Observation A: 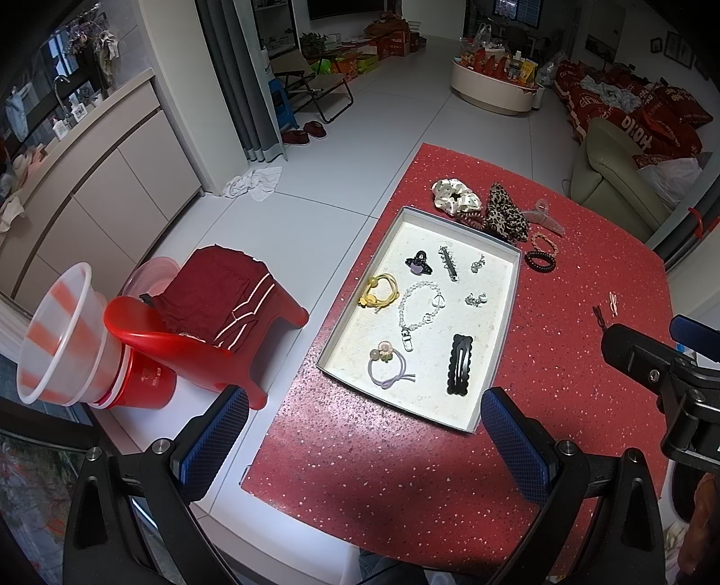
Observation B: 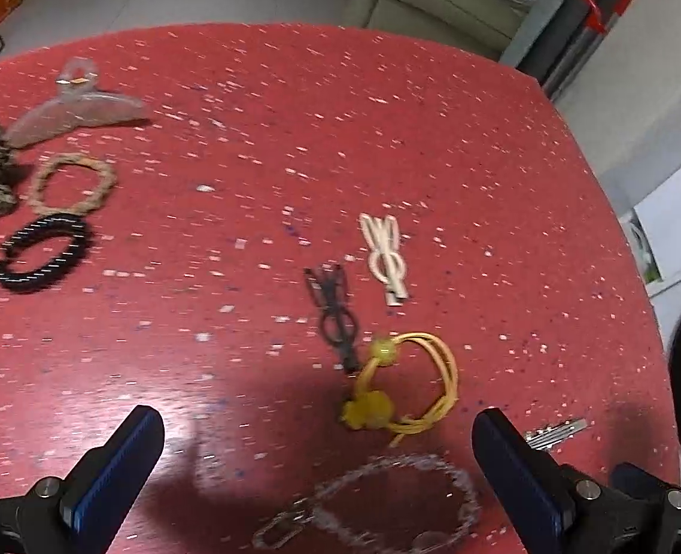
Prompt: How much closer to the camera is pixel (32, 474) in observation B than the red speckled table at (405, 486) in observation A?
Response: 182 mm

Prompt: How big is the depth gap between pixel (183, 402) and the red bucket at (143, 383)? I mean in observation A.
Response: about 172 mm

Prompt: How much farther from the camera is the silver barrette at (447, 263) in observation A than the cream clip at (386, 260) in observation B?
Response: 211 mm

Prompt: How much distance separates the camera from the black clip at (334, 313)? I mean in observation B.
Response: about 178 mm

